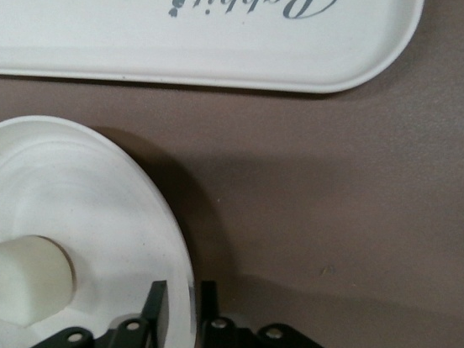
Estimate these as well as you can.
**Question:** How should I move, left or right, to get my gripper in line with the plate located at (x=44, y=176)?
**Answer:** left

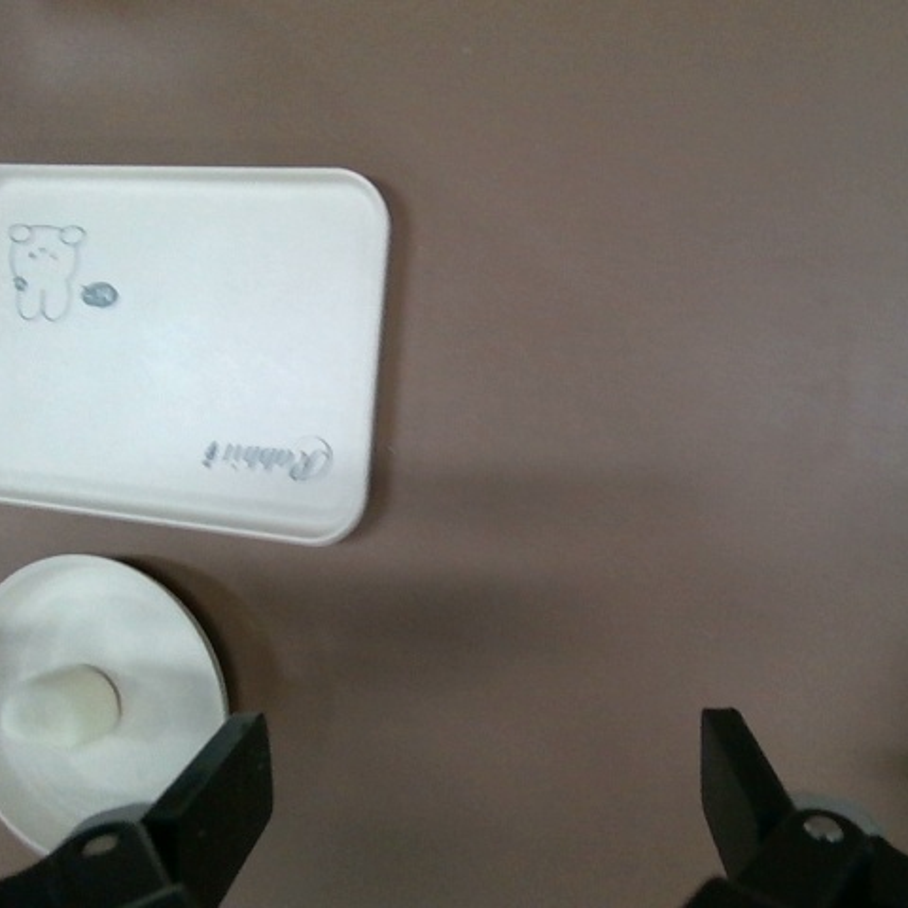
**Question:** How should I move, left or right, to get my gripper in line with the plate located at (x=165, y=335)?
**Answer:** left

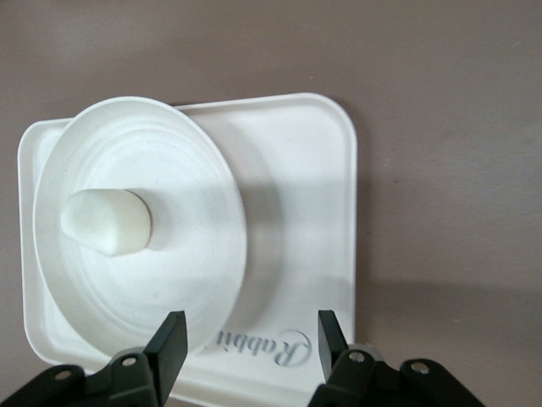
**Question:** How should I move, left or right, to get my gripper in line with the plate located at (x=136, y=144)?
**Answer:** left

